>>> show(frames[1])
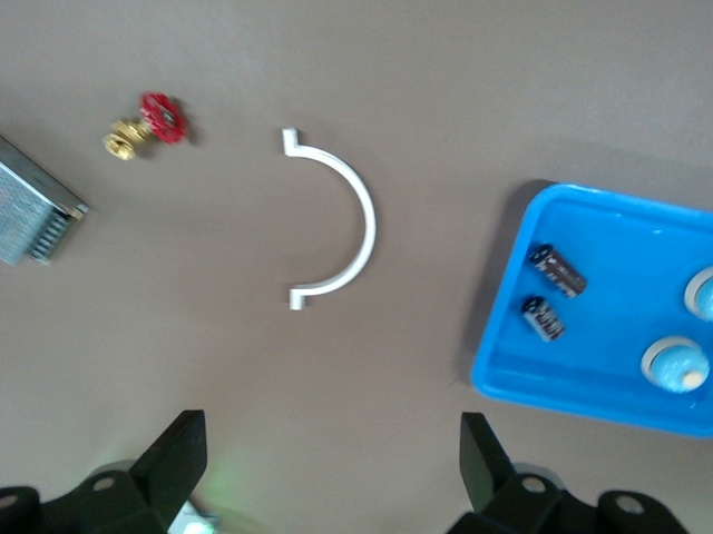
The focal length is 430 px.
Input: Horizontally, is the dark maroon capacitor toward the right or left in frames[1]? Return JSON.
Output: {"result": "right"}
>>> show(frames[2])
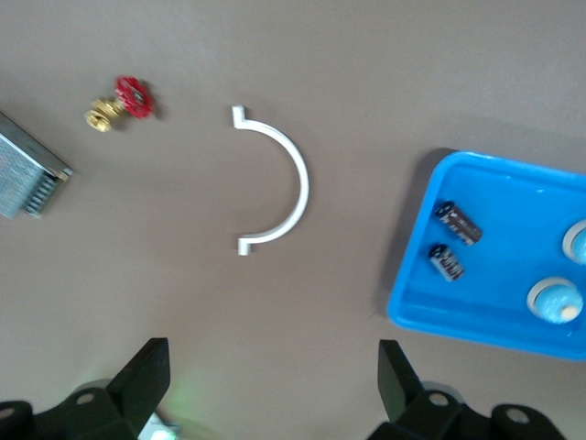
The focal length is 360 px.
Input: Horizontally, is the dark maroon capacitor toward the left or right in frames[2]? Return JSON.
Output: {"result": "right"}
